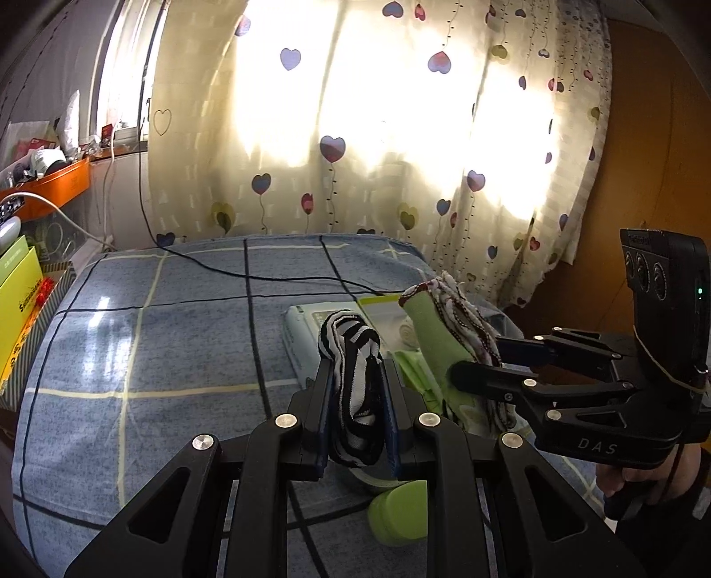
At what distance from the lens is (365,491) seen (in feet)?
0.680

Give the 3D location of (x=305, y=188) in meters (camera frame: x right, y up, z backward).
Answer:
(-0.106, 0.241, -0.560)

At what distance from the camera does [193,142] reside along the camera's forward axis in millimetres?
372

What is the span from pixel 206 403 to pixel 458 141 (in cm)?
76.1

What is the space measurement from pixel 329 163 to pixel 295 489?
2.022 ft

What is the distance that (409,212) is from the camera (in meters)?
0.696

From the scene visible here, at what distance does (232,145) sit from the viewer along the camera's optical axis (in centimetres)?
42.7

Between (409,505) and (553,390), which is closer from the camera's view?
(553,390)

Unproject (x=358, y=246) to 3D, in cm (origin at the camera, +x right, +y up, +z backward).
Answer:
(1.1, 11.5, -59.6)

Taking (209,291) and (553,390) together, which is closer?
(553,390)

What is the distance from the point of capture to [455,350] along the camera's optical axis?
151 millimetres

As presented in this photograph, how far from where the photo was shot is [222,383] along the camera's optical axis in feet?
0.881

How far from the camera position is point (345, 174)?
58.6 centimetres

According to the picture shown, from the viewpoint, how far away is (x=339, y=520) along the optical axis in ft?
0.588

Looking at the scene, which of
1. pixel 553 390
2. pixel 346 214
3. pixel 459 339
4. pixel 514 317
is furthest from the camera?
pixel 514 317

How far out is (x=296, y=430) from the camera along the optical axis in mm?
73

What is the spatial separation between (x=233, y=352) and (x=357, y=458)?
0.860 ft

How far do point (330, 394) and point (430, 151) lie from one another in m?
0.680

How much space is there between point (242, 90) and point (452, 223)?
64.7cm

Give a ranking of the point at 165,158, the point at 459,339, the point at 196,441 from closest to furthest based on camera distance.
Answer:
the point at 196,441, the point at 459,339, the point at 165,158

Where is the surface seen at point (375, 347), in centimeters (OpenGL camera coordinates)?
(1.0, -2.2, -12.4)

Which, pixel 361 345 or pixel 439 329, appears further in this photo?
pixel 439 329

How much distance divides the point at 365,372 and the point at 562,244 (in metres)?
1.025
